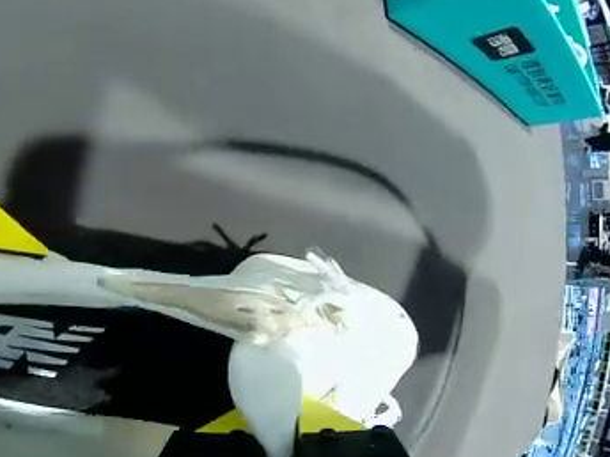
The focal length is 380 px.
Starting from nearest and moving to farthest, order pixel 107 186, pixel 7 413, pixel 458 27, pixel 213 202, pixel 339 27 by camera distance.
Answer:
pixel 7 413 → pixel 107 186 → pixel 213 202 → pixel 339 27 → pixel 458 27

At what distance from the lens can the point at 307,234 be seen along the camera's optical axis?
0.244 m

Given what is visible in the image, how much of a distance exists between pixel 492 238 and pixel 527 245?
0.140 m

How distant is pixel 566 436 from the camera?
61.42 inches

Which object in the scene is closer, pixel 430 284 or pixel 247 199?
pixel 247 199

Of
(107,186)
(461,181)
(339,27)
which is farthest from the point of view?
(461,181)

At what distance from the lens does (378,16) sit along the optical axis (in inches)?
11.88

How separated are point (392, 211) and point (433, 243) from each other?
0.065 meters

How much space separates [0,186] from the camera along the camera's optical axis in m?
0.136

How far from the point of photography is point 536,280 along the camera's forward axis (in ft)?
1.712

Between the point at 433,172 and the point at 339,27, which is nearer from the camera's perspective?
the point at 339,27

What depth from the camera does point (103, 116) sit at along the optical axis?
0.553ft

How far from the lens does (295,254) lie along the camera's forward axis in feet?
0.777

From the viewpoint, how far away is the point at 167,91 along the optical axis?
0.621 ft

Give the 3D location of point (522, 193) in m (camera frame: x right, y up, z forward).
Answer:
(0.316, 0.056, 0.482)

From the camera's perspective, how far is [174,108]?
0.192 m

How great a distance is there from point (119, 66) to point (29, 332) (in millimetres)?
142

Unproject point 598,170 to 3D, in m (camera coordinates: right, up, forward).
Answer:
(3.854, 0.841, 3.793)

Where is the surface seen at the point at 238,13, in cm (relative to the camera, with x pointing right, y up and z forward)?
(-4.1, 14.3, 21.7)

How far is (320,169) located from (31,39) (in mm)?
198

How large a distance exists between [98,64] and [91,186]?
6.8 centimetres

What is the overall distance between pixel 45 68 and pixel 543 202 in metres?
0.676
